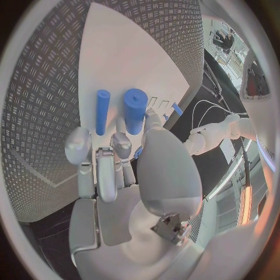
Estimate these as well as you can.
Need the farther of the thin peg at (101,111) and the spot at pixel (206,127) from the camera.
the spot at pixel (206,127)
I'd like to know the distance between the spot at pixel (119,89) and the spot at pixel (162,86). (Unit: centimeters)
10.3 centimeters
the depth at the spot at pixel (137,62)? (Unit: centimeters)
8.0 centimeters
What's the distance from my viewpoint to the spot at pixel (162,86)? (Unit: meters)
0.150 meters
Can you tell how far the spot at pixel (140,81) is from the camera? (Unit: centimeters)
10.6 centimeters
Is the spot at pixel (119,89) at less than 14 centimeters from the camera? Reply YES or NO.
YES
